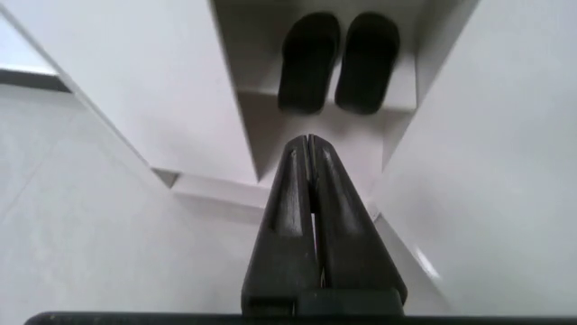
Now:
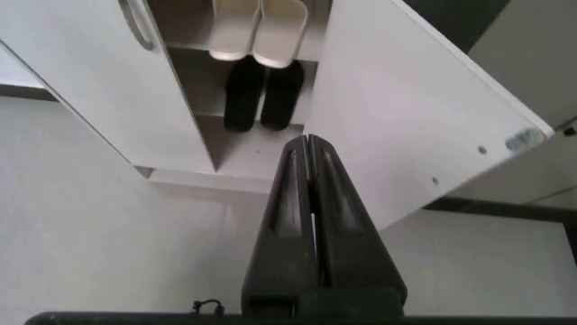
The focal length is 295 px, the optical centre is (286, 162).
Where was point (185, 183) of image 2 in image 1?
[217, 198]
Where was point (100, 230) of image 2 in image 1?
[107, 251]
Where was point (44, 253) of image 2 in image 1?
[37, 275]
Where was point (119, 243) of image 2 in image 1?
[127, 270]
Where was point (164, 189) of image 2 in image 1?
[191, 203]
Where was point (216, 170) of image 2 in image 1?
[260, 179]
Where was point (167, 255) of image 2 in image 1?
[186, 292]
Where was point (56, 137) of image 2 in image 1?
[76, 136]
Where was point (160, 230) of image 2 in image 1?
[180, 257]
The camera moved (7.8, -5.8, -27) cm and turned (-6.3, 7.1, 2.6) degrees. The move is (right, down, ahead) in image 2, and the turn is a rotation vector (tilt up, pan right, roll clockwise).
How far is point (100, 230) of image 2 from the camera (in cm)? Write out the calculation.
Same point in image 1: (107, 251)
Lens distortion: small
Without the rotation = (107, 251) rotated by (6.3, -7.1, -2.6) degrees = (63, 232)
Parallax in x = 63 - 100 = -37 px
Pixels from centre = 63 - 286 = -223 px
Depth = (focal length × move right - pixels from centre × move ahead) / parallax = (295 × 7.8 - (-223) × (-27)) / (-37) = (2301 - 6021) / (-37) = -3720 / (-37) = 100.5 cm
